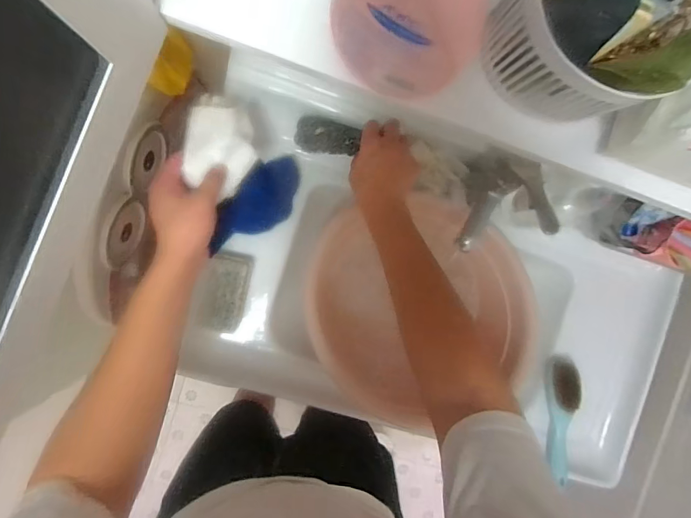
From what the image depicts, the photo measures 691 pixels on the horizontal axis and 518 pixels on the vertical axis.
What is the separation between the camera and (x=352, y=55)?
264mm

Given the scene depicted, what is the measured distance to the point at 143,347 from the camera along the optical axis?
1.320ft

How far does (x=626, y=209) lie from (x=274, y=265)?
1.675 feet

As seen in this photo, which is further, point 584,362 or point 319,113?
point 584,362

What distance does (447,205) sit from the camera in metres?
0.667

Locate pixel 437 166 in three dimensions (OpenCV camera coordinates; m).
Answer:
(0.144, -0.144, 0.645)

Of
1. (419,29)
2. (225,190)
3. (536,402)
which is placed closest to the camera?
(419,29)

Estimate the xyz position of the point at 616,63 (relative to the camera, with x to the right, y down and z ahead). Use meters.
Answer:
(0.173, -0.124, 0.263)

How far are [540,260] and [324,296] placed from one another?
15.84 inches

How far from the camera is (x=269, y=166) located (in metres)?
0.634

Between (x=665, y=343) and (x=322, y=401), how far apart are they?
590mm

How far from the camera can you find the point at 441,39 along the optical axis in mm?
220

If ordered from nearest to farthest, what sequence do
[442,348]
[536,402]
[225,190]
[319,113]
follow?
[442,348]
[225,190]
[319,113]
[536,402]

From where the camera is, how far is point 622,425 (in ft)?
2.257

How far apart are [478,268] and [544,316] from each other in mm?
169

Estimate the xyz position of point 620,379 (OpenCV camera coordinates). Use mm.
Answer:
(465, 204, 698)

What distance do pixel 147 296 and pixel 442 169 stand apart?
0.454 metres

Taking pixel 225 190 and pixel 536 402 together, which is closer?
pixel 225 190

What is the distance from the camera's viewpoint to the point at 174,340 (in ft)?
1.414

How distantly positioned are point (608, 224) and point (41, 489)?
70.7 centimetres

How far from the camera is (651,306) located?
2.262 ft

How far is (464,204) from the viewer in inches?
25.36

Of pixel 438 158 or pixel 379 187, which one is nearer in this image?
pixel 379 187
